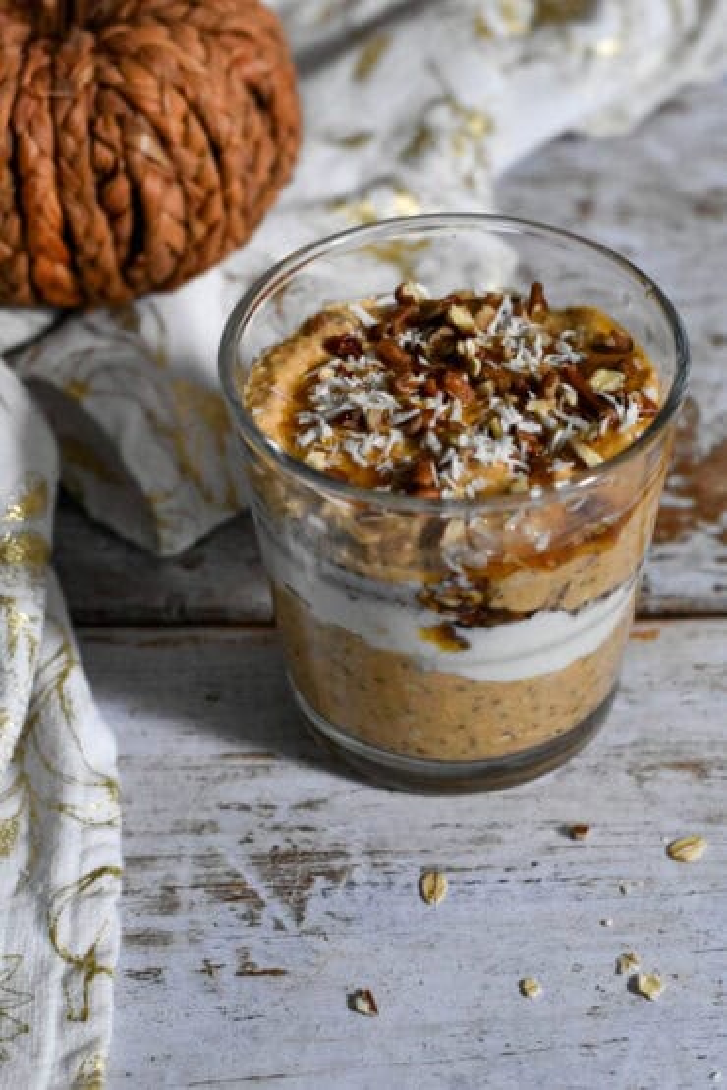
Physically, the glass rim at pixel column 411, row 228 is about 9.1 cm in length.
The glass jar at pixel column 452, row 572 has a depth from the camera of 40.4 cm.
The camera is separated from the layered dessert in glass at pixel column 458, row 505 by 39.5 cm.
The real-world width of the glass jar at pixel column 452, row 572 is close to 7.5 cm.
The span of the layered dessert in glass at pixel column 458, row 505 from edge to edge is 7.5 cm.
